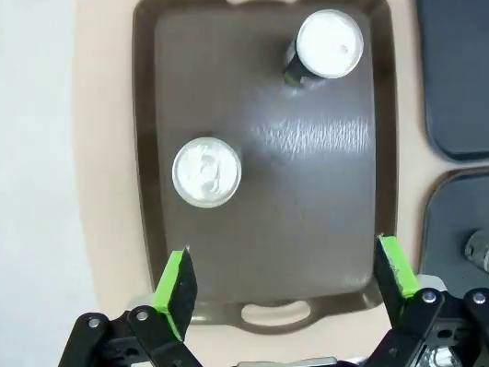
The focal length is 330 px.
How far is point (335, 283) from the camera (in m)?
0.394
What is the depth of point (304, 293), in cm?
39.2
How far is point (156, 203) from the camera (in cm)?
35.9
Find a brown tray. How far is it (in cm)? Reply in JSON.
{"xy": [290, 238], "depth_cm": 38.2}
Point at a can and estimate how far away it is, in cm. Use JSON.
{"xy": [206, 164], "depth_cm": 24.9}
